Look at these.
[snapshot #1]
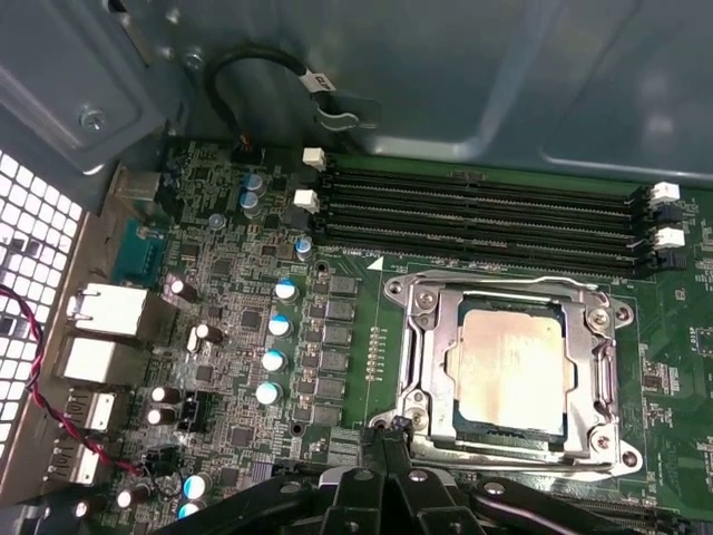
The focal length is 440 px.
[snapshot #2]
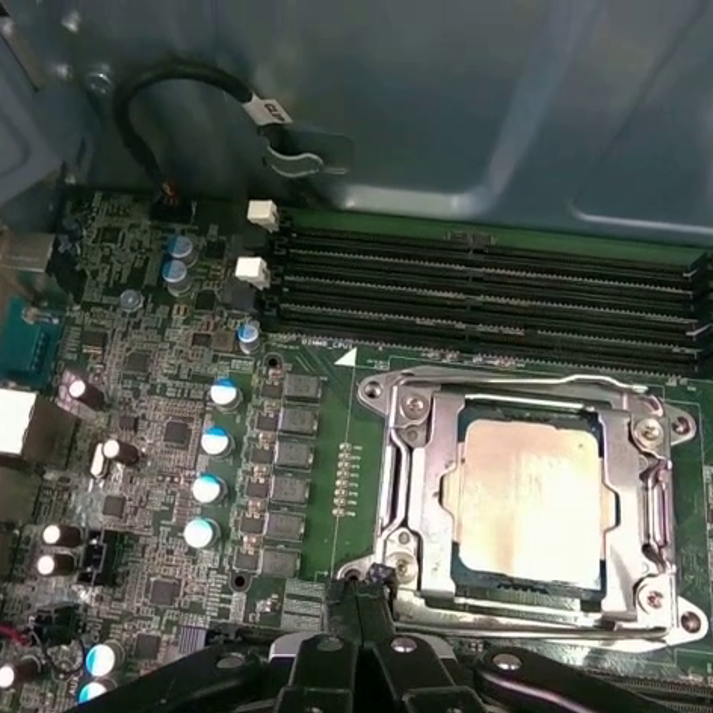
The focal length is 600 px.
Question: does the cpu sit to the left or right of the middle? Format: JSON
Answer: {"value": "right"}

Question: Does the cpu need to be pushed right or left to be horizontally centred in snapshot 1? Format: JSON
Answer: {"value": "left"}

